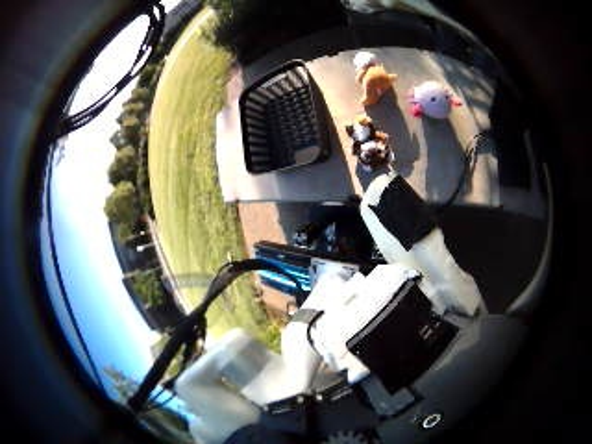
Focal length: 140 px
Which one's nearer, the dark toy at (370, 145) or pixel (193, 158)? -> dark toy at (370, 145)
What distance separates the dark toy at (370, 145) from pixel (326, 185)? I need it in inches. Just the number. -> 8
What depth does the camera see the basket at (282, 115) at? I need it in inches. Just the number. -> 20
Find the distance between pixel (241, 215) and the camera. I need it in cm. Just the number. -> 168
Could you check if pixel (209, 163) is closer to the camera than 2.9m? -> Yep
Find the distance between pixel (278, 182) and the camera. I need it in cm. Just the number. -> 61
